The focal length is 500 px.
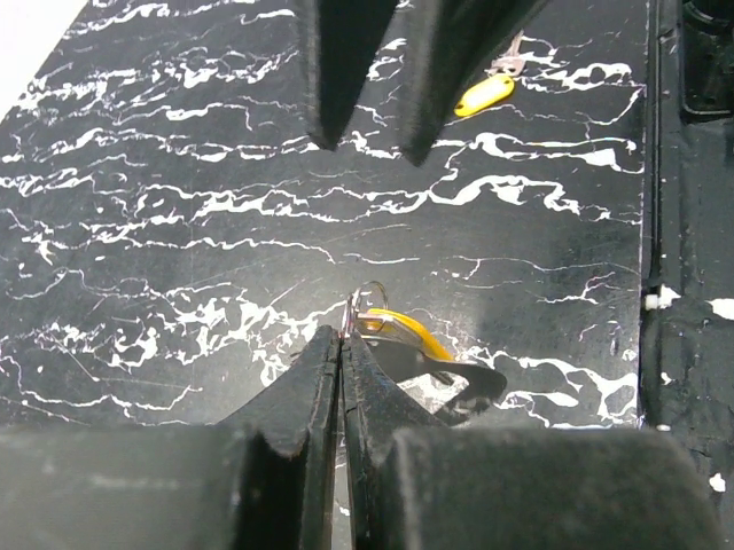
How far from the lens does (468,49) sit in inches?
5.24

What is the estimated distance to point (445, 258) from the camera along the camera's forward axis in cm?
32.5

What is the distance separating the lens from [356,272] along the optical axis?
34.0 centimetres

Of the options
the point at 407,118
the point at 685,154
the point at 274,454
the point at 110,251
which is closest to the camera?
the point at 274,454

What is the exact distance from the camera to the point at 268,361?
1.066 feet

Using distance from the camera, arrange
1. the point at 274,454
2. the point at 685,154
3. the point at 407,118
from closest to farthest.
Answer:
the point at 274,454 → the point at 407,118 → the point at 685,154

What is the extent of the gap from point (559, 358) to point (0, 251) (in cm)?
50.9

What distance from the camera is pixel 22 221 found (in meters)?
0.483

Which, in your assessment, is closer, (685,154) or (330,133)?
(330,133)

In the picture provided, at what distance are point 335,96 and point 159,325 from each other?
0.274 m

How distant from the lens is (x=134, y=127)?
19.84 inches

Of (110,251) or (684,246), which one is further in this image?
(110,251)

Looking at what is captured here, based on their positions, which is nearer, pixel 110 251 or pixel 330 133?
pixel 330 133

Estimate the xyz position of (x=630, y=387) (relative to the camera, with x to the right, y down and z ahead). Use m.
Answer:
(0.135, 0.058, 0.258)

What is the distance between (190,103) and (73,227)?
0.166 meters

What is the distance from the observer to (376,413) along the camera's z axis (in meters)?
0.084

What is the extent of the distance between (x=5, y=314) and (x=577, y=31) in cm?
53.6

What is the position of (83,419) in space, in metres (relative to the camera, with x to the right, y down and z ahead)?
(-0.203, 0.104, 0.344)

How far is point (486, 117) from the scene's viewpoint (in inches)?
14.69

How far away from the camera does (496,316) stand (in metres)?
0.297

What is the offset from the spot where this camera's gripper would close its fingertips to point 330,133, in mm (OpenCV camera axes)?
(-3, -64, 9)

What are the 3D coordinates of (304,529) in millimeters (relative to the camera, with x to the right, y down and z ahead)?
(-8, 31, 59)

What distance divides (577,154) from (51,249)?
1.486ft

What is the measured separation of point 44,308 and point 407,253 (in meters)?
0.317

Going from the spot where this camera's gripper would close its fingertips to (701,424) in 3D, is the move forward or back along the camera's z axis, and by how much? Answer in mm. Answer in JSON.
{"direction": "forward", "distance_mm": 95}

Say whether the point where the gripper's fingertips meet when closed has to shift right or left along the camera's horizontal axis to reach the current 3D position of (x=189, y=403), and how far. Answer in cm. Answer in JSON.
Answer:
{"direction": "left", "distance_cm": 11.1}

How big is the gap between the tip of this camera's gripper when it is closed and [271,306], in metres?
0.206
